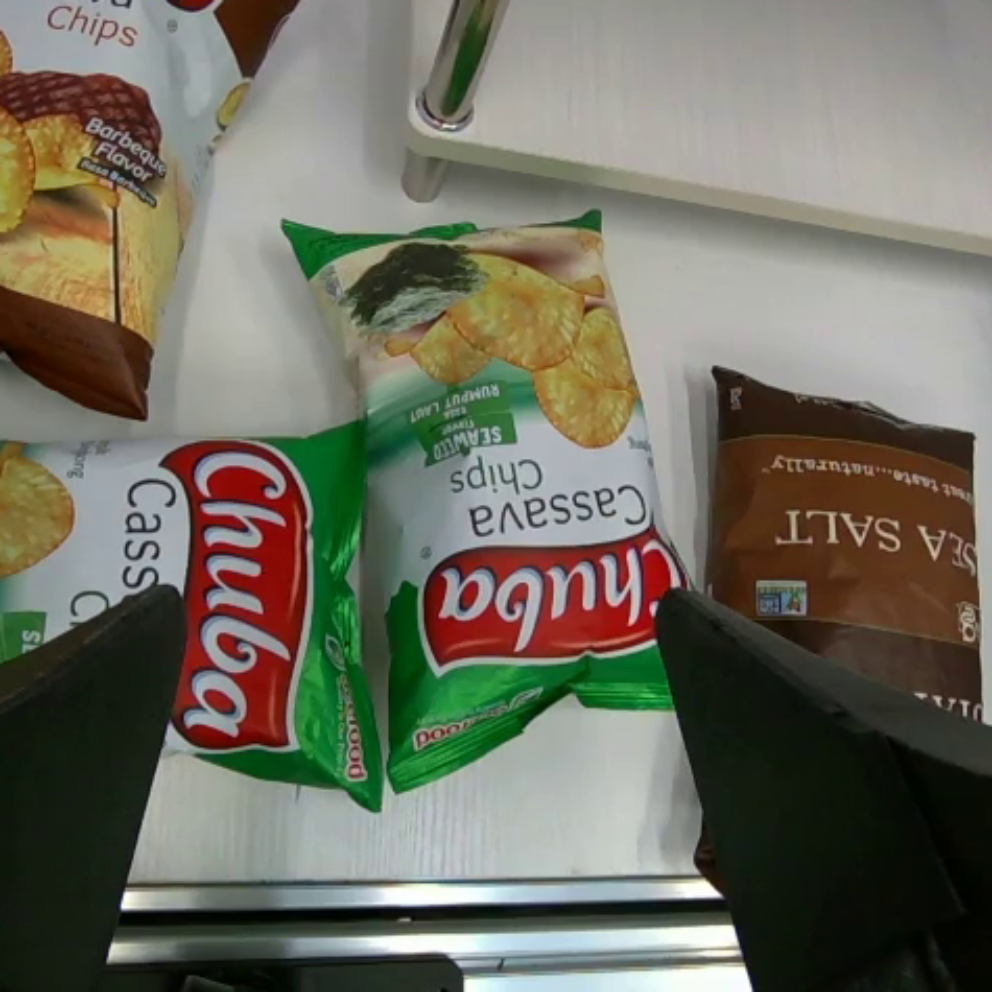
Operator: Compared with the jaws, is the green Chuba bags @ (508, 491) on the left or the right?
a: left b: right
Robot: b: right
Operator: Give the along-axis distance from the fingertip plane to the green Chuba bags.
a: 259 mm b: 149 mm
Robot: b: 149 mm
